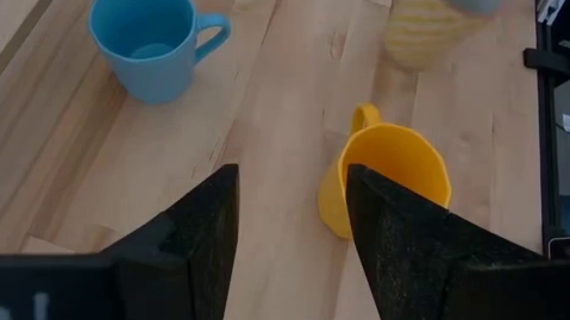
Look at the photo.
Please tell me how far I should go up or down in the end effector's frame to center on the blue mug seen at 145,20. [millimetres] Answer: 17 mm up
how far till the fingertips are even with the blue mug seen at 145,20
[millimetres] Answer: 285 mm
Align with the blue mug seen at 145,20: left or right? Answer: left
